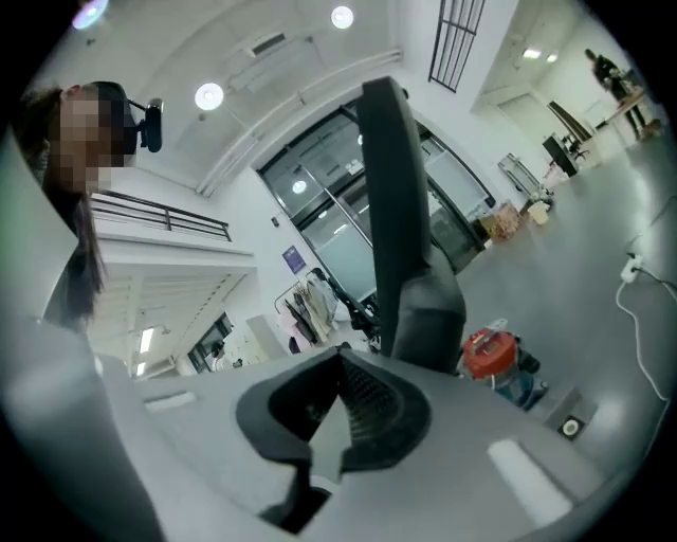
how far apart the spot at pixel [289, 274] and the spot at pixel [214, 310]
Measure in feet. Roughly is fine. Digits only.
8
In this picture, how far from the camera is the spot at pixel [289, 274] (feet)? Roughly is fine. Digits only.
9
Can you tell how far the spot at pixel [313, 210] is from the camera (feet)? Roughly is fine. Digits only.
10
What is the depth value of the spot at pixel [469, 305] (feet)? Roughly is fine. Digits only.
5
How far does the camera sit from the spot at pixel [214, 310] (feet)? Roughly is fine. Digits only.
11
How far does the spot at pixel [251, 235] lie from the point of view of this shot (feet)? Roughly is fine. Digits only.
10
